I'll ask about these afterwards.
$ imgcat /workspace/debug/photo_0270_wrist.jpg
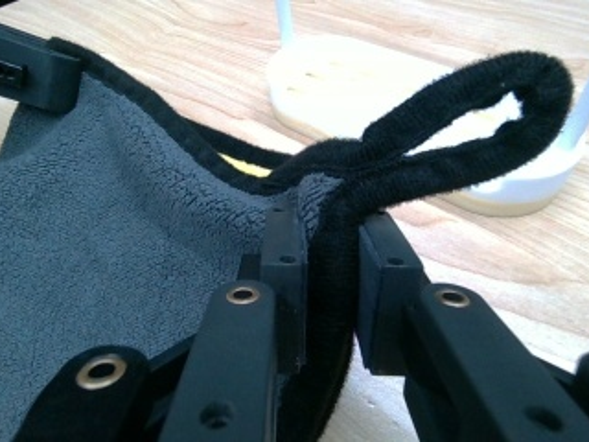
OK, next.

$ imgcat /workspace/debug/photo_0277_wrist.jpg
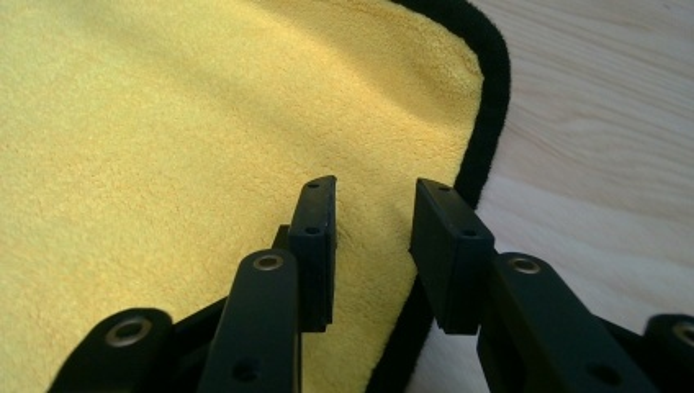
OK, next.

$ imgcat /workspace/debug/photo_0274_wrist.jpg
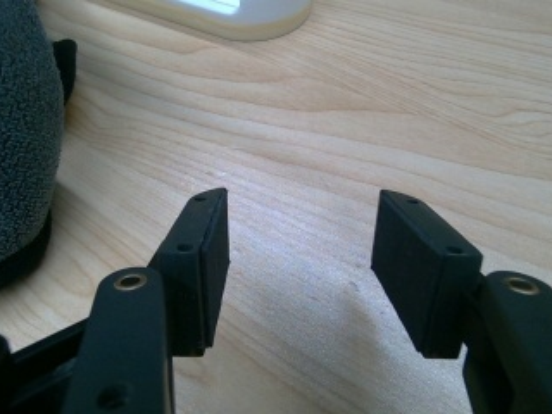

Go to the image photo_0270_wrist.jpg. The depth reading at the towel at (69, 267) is 0.143 m.
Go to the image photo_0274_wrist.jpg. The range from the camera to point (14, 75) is 0.109 m.
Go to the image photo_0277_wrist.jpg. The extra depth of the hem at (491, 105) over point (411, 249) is 0.040 m.
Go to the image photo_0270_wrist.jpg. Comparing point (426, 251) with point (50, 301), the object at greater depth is point (426, 251).
